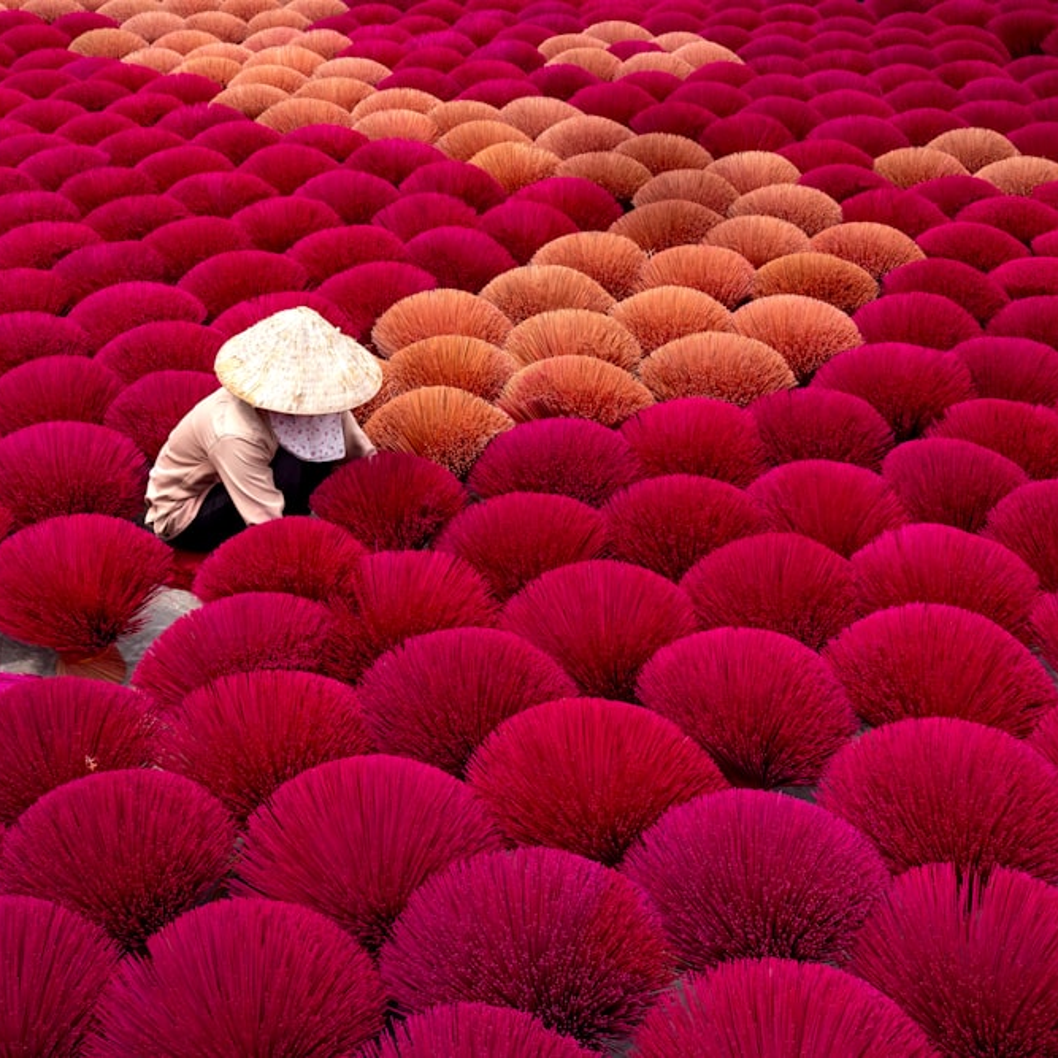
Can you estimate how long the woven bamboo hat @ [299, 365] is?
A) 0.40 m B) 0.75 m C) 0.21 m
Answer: A
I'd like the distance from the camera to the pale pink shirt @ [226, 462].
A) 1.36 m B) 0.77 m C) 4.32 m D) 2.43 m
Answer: C
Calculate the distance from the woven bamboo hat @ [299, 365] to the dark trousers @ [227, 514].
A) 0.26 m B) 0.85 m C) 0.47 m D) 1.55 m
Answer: C
